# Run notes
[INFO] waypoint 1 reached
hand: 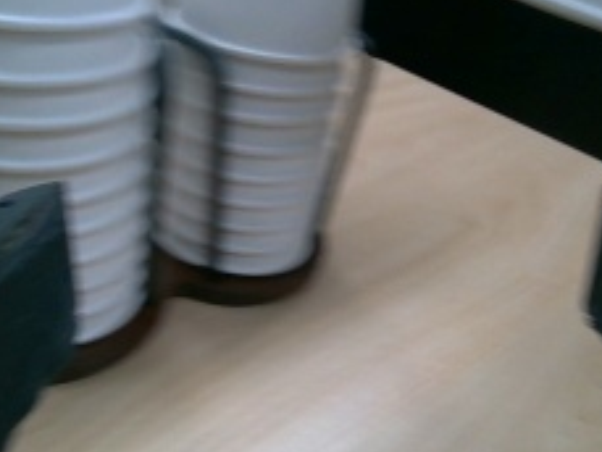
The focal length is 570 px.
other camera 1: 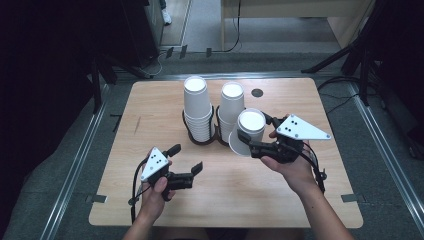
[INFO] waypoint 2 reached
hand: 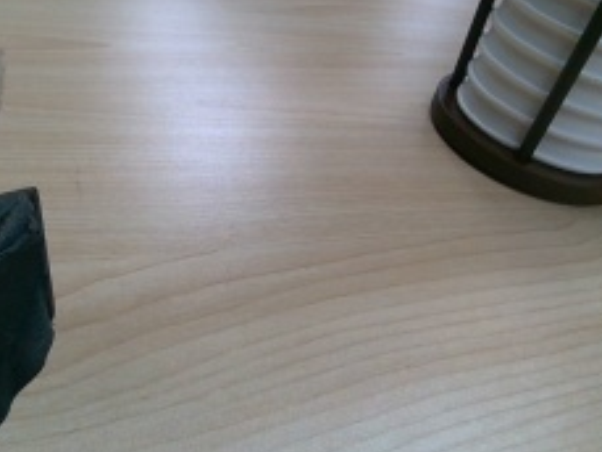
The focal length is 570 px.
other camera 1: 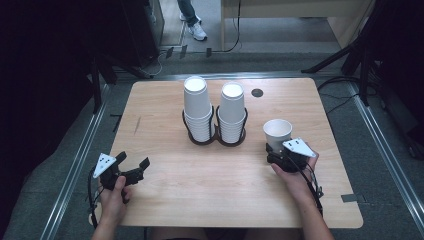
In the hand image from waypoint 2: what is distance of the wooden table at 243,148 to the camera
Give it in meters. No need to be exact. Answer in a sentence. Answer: Relative to the camera, the wooden table at 243,148 sits at a depth of 0.24 meters.
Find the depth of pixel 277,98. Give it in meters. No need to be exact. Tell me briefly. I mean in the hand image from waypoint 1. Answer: Pixel 277,98 sits 0.24 meters from the camera.
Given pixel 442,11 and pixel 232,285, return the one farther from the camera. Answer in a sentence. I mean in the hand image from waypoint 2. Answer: Of pixel 442,11 and pixel 232,285, the one with the larger depth is pixel 442,11.
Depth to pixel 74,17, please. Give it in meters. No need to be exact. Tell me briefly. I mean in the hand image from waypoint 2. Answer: Along the camera's viewing axis, pixel 74,17 is 0.29 meters out.
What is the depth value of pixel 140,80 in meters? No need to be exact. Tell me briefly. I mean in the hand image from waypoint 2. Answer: Along the camera's viewing axis, pixel 140,80 is 0.26 meters out.
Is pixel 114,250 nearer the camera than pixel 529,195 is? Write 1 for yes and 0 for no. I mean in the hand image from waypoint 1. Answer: 1
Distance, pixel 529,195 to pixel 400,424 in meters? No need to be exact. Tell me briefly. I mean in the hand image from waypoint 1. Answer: Pixel 529,195 and pixel 400,424 are 0.26 meters apart.
